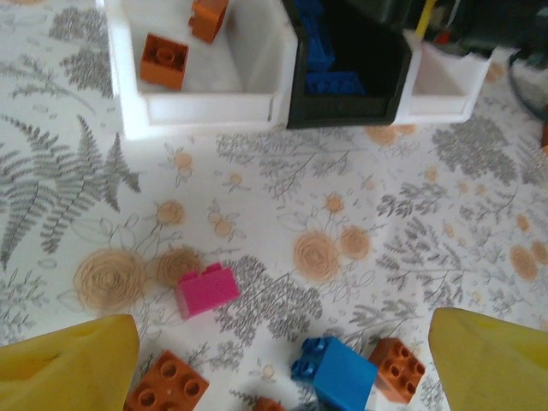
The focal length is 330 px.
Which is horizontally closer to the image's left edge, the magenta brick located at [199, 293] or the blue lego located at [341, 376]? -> the magenta brick
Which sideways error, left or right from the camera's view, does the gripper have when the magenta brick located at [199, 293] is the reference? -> right
